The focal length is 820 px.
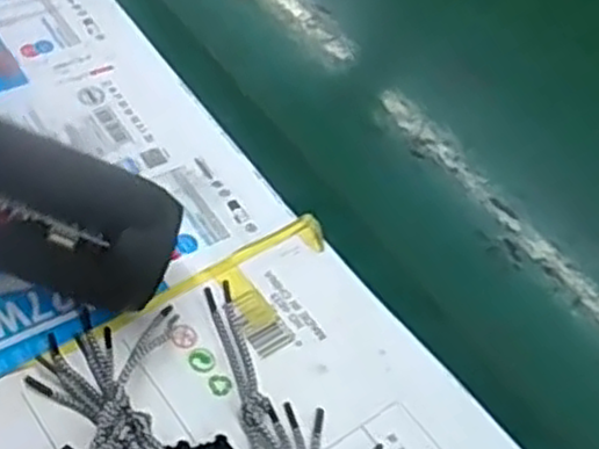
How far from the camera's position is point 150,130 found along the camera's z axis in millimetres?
485

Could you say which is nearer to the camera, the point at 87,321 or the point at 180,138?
the point at 87,321

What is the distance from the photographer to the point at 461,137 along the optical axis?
1176 mm

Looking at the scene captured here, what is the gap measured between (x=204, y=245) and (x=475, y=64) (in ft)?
2.84

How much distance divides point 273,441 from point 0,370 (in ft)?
0.43

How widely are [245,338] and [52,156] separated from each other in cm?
13.3

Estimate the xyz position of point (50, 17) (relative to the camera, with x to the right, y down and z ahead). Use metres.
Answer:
(-0.168, -0.141, 0.531)

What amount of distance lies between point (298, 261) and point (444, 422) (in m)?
0.11

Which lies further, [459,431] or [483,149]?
[483,149]

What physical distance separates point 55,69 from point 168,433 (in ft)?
0.84

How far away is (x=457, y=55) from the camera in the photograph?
1.26 m

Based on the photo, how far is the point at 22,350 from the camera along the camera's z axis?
0.38m

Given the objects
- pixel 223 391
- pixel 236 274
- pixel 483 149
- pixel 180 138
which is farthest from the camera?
pixel 483 149

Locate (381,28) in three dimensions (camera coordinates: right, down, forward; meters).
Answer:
(0.122, -0.308, 1.318)

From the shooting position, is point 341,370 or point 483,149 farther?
point 483,149

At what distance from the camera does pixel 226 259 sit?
438 millimetres

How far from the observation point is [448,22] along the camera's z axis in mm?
1257

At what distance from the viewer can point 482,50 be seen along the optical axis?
1.23m

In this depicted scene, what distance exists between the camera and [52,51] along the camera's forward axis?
51.2 centimetres

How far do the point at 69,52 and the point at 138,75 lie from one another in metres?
0.05

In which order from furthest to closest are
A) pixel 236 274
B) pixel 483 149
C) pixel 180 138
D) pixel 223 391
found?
pixel 483 149 > pixel 180 138 > pixel 236 274 > pixel 223 391

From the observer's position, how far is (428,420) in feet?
1.33

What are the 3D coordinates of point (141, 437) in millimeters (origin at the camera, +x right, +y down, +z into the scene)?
(-70, 94, 356)
